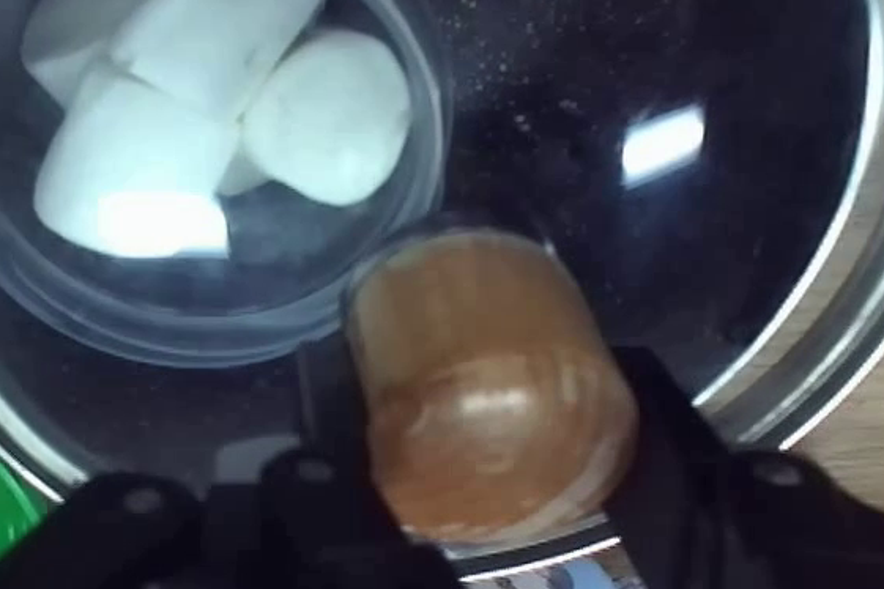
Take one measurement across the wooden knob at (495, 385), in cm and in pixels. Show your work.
Real span ~ 4.6 cm
Opposite edges: (468, 226), (522, 543)
Apparent span = sqrt((522 - 468)**2 + (543 - 226)**2) = 322 px
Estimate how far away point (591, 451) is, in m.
0.150
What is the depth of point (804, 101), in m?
0.191
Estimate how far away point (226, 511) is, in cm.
12.6
